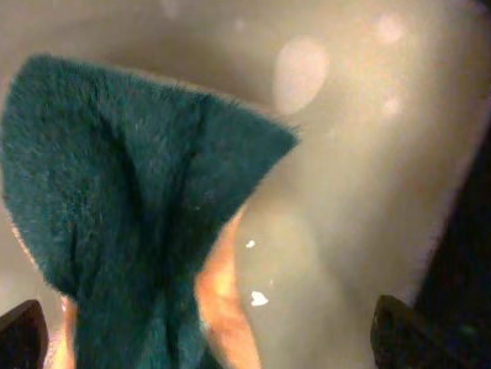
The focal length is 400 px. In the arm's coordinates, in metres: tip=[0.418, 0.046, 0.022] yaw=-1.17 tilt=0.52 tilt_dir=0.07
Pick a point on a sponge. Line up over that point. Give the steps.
Sponge: at (138, 157)
Going straight down, the gripper lands at: (208, 320)
Offset right in the picture ≈ -0.018 m
Offset up in the picture ≈ 0.038 m
Picture right, in the arm's axes = (cos(yaw), sin(yaw)) = (cos(-1.17), sin(-1.17)) = (0.390, -0.921)
Picture up, in the arm's axes = (-sin(yaw), cos(yaw)) = (0.921, 0.390)
Move = offset right × picture right + offset up × picture up = -0.018 × (0.390, -0.921) + 0.038 × (0.921, 0.390) = (0.028, 0.031) m
Target = tip + move = (0.418, 0.046) + (0.028, 0.031) = (0.446, 0.077) m
Length of the move = √(0.028² + 0.031²) = 0.042 m
Lined up before the move (within 0.02 m)? 0.042 ≥ 0.02, so no
